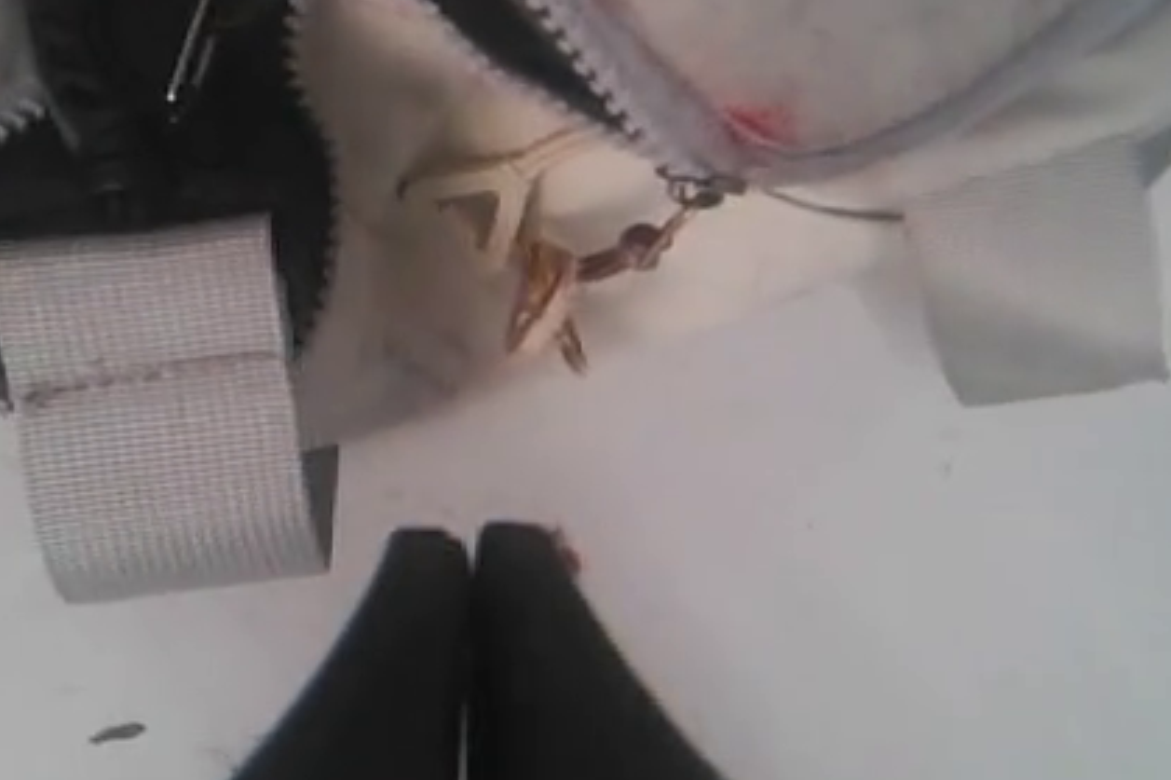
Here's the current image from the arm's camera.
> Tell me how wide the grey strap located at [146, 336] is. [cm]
3 cm
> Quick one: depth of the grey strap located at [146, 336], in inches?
7 in
